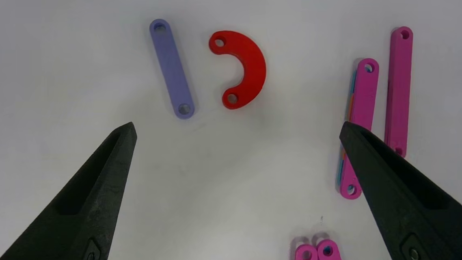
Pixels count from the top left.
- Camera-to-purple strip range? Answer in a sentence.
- It's about 221 mm away.
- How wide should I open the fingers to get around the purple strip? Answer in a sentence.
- That'd be about 18 mm.
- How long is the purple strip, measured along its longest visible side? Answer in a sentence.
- I'd guess 87 mm.
